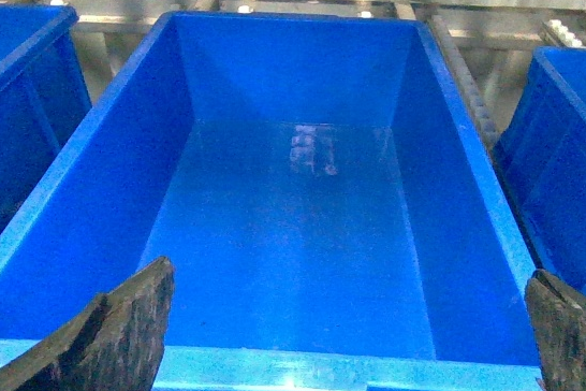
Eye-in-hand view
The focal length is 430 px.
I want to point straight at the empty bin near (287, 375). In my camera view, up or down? Down.
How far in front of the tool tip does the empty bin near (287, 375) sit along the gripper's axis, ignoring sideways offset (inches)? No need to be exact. 2 inches.
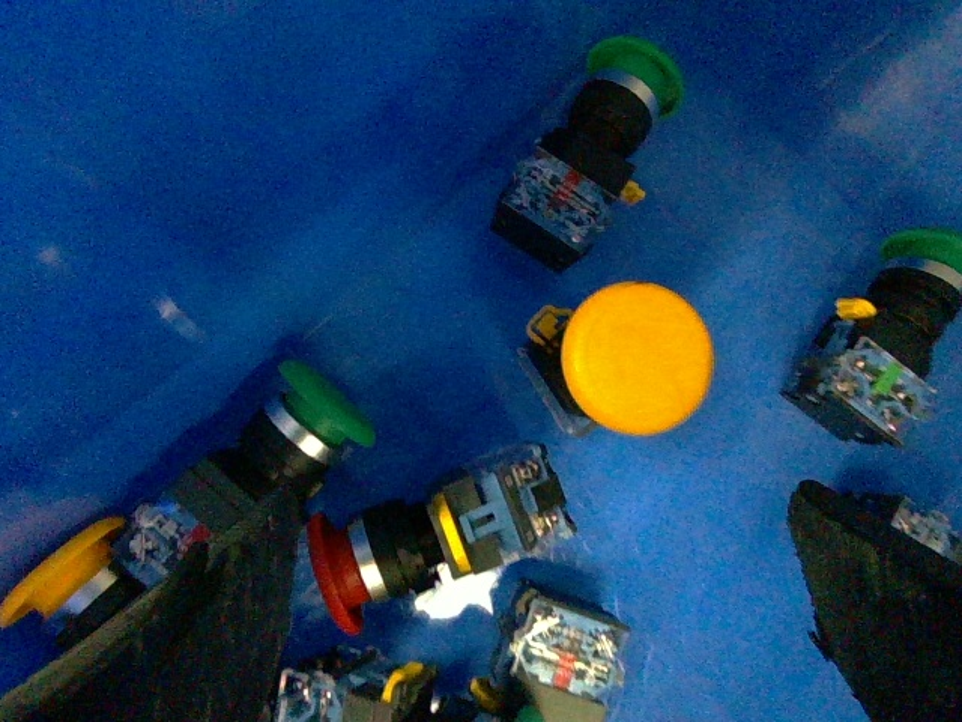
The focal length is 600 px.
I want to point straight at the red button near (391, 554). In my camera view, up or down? Down.
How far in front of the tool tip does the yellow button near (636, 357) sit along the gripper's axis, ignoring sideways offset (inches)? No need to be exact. 2 inches.
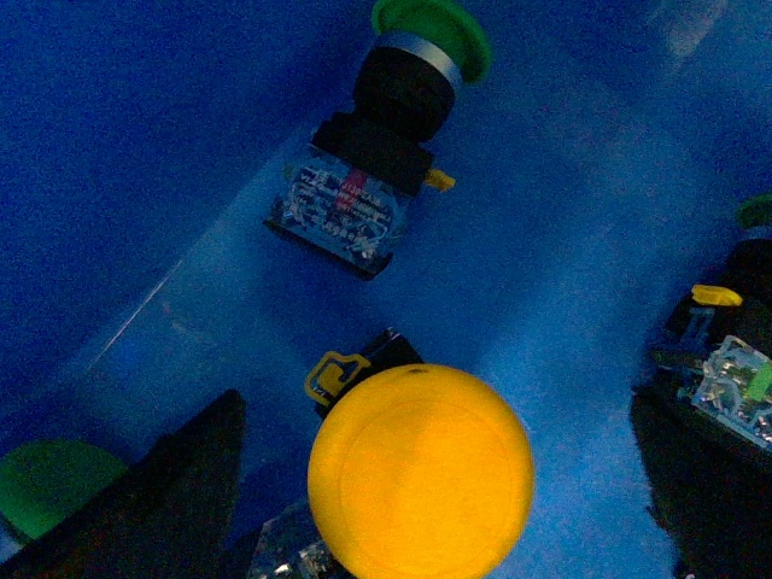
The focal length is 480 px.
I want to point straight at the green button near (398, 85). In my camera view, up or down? Up.
